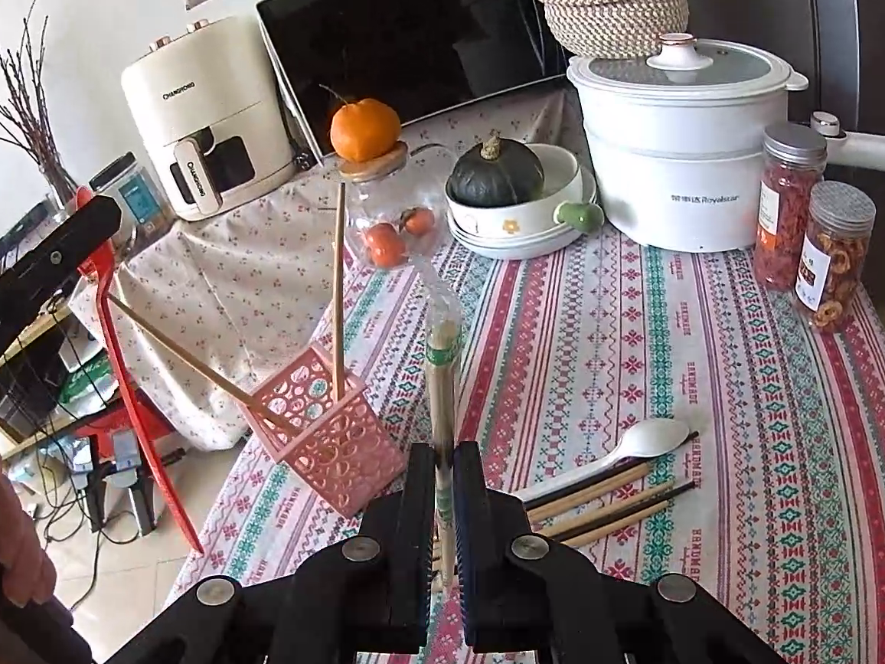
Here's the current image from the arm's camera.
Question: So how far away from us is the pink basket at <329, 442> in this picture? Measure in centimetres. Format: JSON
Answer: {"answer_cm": 29.5}

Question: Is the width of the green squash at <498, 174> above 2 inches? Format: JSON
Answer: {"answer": true}

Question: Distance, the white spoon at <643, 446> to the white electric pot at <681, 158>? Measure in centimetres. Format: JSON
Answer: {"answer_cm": 24.1}

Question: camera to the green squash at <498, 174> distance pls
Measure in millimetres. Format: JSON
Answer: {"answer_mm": 454}

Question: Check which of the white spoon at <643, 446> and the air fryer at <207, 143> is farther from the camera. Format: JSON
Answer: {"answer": "air fryer"}

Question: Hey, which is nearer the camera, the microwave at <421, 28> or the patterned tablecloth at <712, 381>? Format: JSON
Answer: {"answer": "patterned tablecloth"}

